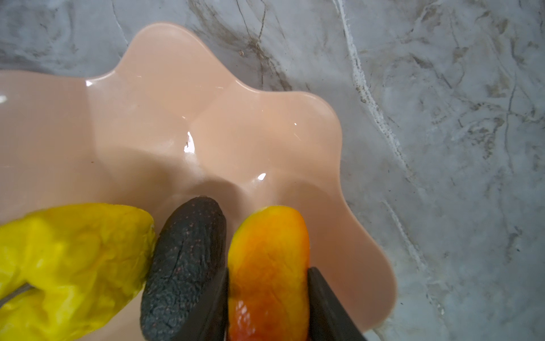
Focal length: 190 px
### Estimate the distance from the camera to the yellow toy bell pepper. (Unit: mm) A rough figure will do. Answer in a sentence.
Looking through the camera, the yellow toy bell pepper is about 86 millimeters away.

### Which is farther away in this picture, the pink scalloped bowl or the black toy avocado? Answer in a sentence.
Between the pink scalloped bowl and the black toy avocado, the more distant from the lens is the pink scalloped bowl.

